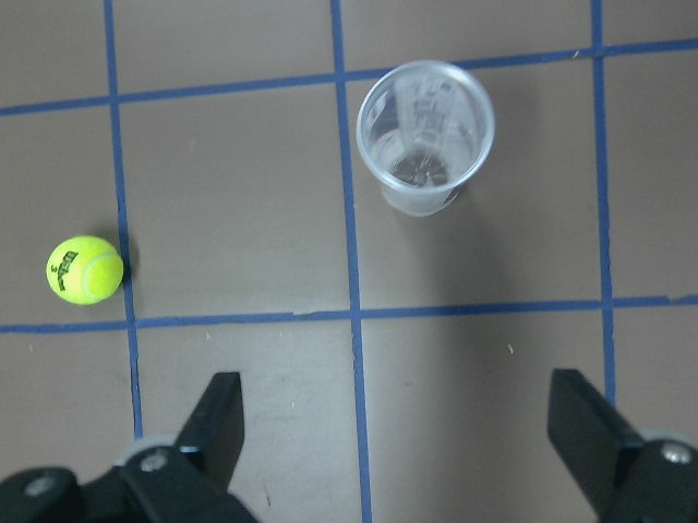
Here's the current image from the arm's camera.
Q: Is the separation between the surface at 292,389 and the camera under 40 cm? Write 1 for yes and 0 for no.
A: 0
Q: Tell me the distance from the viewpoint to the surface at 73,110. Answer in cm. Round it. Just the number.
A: 54
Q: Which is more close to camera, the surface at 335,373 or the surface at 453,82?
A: surface at 453,82
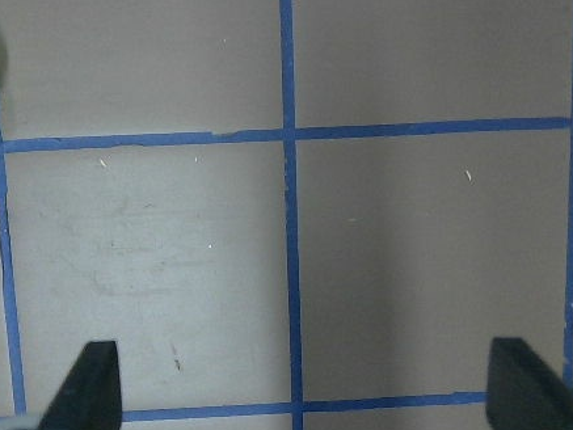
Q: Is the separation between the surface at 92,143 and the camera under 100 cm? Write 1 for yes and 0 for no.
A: 1
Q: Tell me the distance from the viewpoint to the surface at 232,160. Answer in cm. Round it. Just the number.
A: 50
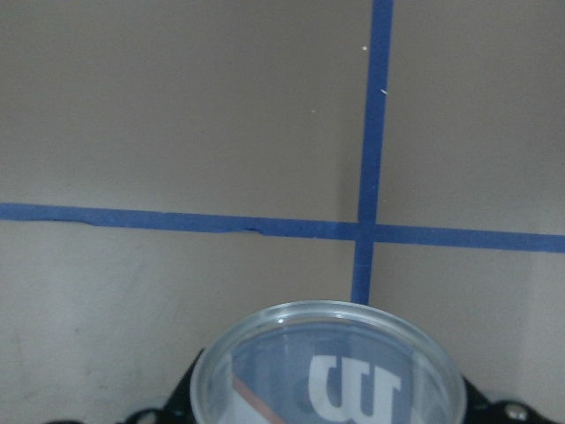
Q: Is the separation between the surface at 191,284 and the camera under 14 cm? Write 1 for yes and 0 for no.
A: 0
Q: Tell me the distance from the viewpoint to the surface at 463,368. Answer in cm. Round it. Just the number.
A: 23
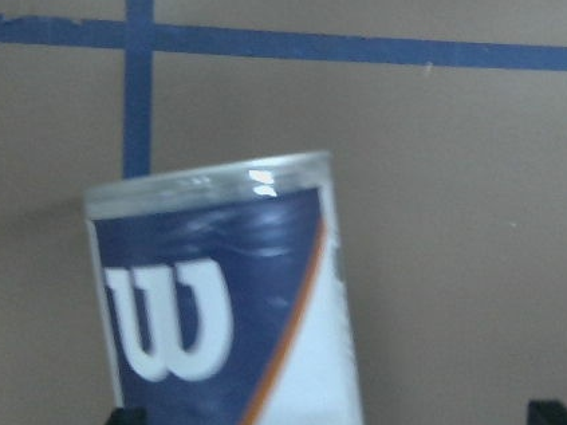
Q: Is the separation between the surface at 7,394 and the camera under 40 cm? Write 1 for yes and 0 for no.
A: 1
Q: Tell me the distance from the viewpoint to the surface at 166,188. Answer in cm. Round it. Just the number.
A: 17
